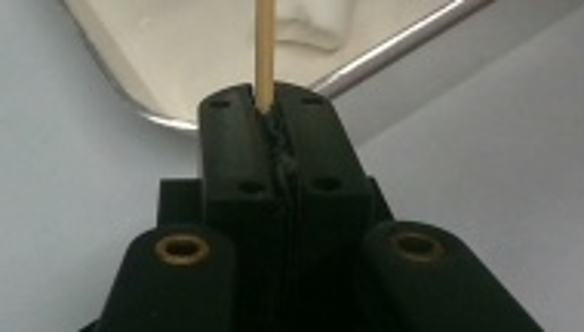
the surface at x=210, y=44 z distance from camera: 18.6 centimeters
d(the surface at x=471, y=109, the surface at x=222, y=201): 10.9 centimeters
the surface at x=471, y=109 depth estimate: 17.2 centimeters
